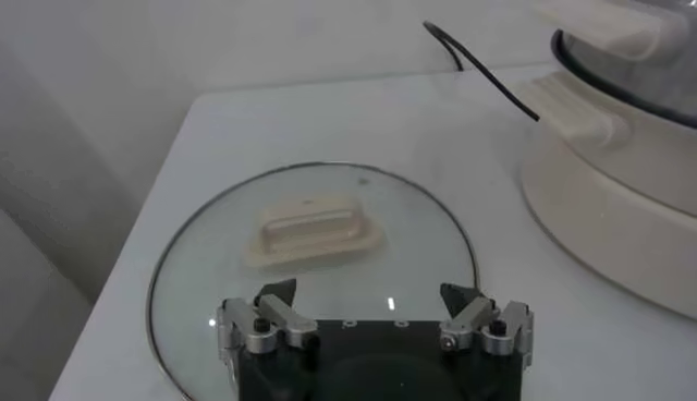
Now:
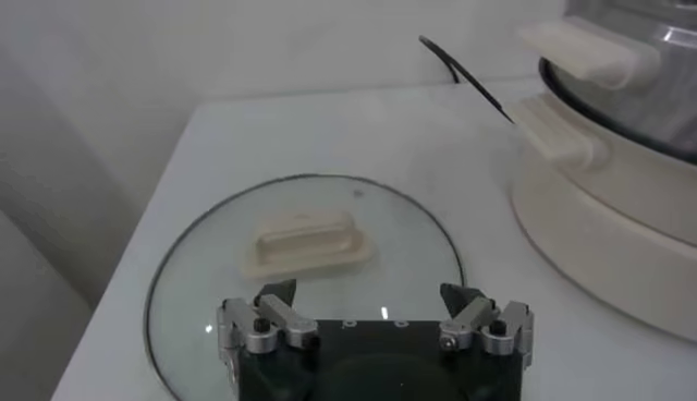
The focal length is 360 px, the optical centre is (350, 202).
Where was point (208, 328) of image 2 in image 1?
[211, 322]
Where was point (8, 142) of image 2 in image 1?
[4, 136]
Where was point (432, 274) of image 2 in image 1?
[442, 261]
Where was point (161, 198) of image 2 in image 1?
[162, 189]
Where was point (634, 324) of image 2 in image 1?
[652, 309]
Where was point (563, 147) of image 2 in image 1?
[580, 125]
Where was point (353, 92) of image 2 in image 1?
[355, 80]
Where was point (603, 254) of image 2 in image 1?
[621, 237]
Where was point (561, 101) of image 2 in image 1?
[576, 78]
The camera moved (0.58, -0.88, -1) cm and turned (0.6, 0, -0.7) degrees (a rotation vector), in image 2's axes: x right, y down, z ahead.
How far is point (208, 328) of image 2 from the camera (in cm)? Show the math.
Match in image 1: (211, 322)
Lens distortion: small
Corrected for the turn = (211, 322) rotated by (-0.6, 0, 0.7) degrees = (209, 324)
Shift in y = 324 − 328 = -4 px, too small to triangulate
Depth by eye ≈ 29.0 cm
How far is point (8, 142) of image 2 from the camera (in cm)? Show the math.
Match in image 1: (4, 136)
Lens distortion: small
Corrected for the turn = (4, 136) rotated by (-0.6, 0, 0.7) degrees = (5, 136)
Shift in y = 136 − 142 = -6 px, too small to triangulate
Depth by eye ≈ 60.1 cm
